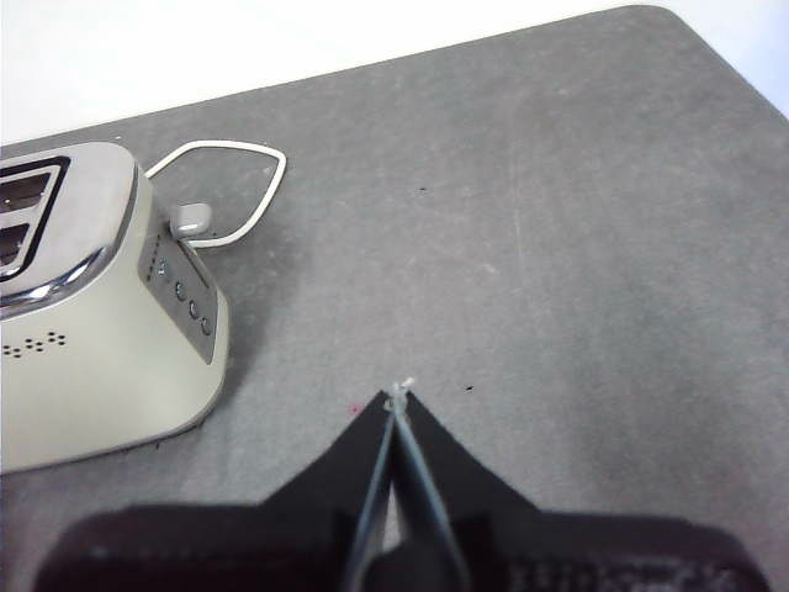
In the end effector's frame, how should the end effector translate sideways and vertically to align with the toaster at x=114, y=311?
Left: 17.1 centimetres, down: 5.7 centimetres.
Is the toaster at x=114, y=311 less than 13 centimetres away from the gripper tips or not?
No.
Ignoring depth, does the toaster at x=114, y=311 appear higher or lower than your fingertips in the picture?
Higher.
